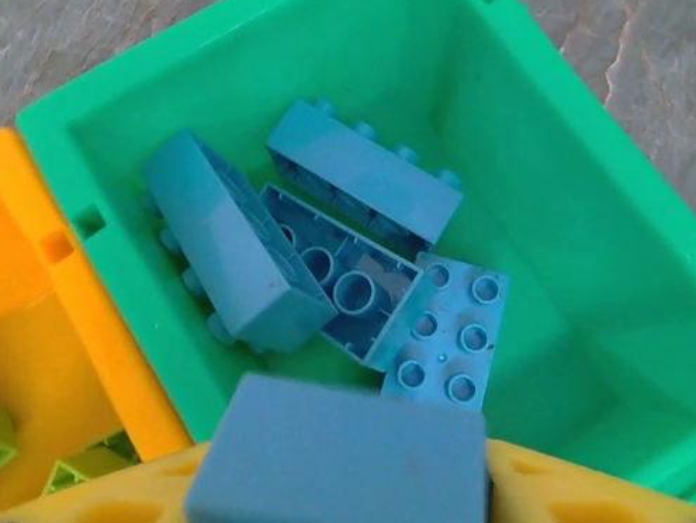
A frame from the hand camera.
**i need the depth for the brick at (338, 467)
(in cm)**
6.4cm

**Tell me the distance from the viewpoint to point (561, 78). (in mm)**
131mm

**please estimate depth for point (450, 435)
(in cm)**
6.8cm

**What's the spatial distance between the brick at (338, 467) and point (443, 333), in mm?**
113mm

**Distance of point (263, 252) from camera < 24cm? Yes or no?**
yes

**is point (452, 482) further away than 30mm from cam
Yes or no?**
yes

